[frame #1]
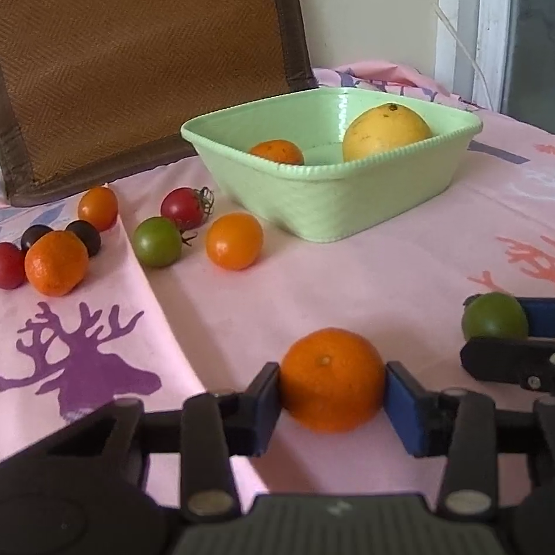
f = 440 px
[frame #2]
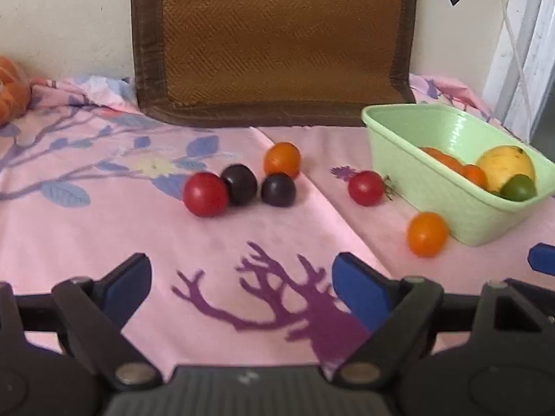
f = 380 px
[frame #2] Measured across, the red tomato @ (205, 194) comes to 2.9 centimetres.
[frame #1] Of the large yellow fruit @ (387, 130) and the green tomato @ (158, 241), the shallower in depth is the green tomato.
